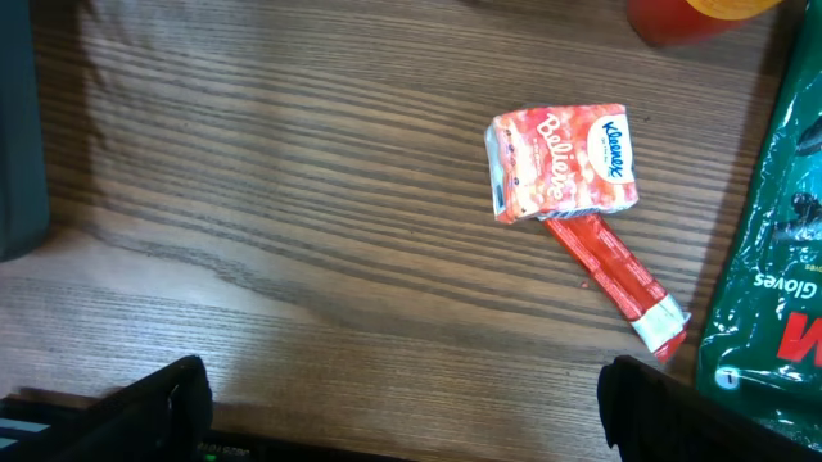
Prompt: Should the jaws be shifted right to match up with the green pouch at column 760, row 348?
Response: yes

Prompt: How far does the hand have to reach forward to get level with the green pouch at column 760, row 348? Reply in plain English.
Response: Approximately 12.0 centimetres.

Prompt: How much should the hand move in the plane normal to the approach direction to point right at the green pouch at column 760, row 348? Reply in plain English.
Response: The gripper should go 20.8 centimetres right and 9.8 centimetres down.

